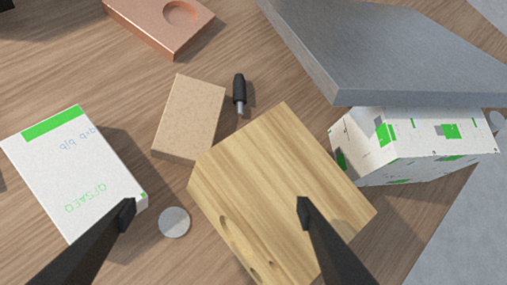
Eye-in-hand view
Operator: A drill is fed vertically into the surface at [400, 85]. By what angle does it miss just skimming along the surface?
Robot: about 64 degrees
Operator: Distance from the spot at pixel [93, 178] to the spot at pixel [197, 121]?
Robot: about 7.6 centimetres
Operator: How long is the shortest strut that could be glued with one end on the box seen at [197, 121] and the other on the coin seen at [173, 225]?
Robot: about 2.9 centimetres
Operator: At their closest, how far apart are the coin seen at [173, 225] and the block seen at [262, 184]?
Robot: about 0.9 centimetres
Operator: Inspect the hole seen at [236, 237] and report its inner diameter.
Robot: about 3.0 centimetres
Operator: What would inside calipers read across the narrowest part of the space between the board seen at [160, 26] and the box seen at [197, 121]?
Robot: about 1.9 centimetres
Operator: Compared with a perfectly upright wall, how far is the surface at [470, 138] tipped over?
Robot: about 90 degrees
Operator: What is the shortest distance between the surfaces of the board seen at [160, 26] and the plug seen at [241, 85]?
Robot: about 4.3 centimetres
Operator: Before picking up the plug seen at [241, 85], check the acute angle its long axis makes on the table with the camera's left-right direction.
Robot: about 87 degrees
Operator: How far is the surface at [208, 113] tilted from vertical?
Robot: about 90 degrees
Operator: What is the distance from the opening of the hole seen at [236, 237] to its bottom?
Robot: about 0.3 centimetres
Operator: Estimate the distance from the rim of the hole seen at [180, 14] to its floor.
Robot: about 0.5 centimetres
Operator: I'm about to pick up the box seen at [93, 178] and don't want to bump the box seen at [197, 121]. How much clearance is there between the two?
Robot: about 2.1 centimetres
